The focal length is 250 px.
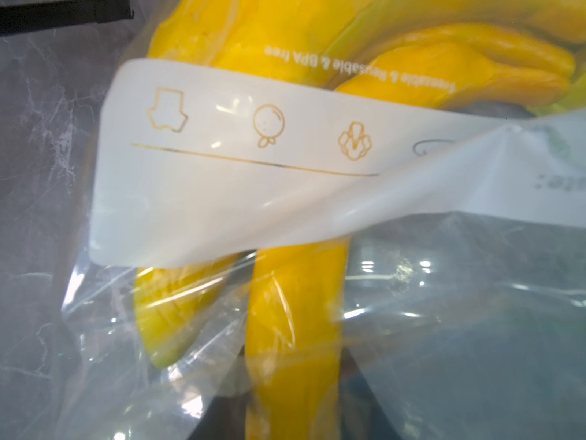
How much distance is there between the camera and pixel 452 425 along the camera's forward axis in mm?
102

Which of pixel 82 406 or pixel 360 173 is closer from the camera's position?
pixel 360 173

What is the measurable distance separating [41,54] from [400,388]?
1.034 feet

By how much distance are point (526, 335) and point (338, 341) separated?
88 mm

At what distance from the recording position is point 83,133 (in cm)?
16.5

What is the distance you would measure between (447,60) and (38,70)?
0.889 feet

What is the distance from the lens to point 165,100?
68mm

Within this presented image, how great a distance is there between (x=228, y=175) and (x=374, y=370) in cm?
10.0

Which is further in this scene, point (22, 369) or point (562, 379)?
point (22, 369)

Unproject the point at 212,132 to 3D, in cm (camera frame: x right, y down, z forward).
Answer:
(-2.3, -2.3, 6.9)

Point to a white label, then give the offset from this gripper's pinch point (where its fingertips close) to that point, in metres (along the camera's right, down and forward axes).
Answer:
[217,182], offset (-0.023, -0.059, -0.025)

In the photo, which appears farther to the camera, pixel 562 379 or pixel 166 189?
pixel 562 379

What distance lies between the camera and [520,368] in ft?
0.33

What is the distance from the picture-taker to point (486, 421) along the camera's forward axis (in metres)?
0.10

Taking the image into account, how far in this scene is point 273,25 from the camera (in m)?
0.07

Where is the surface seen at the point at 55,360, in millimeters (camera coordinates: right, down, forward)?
(-129, 71, 136)

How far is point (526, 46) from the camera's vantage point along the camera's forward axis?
0.08 meters

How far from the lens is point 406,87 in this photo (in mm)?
75
